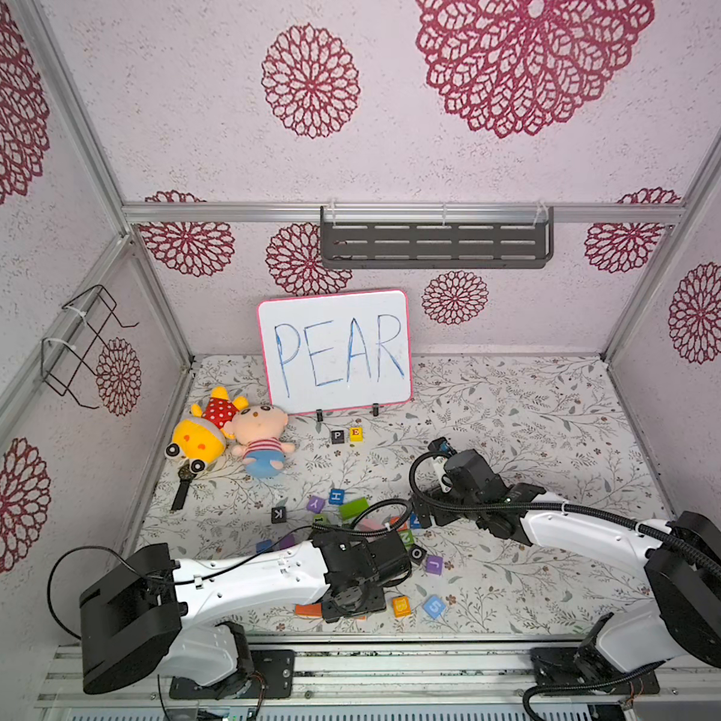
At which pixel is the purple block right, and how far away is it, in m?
(435, 565), 0.867 m
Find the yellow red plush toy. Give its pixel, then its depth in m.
(200, 439), 0.984 m
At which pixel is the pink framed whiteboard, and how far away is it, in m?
(337, 351), 1.062 m
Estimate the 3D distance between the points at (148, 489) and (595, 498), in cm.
99.0
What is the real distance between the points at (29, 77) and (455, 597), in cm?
114.2
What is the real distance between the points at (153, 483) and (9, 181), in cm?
62.1
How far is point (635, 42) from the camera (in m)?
0.741
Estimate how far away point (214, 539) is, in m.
0.908
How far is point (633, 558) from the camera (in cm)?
48.7
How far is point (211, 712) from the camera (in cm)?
74.8
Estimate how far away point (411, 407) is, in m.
1.129
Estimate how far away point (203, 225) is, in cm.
98.4
